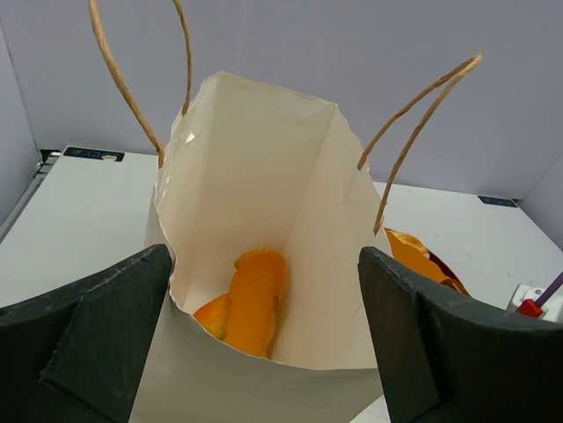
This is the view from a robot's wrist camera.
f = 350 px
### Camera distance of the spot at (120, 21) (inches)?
Roughly 22.1 inches.

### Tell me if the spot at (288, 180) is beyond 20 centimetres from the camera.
Yes.

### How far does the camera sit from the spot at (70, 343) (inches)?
Roughly 3.0 inches.

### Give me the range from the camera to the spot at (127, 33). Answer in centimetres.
Roughly 57.4 centimetres.

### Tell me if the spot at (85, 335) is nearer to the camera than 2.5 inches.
No.

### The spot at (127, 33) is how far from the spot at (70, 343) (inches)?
Roughly 24.9 inches.

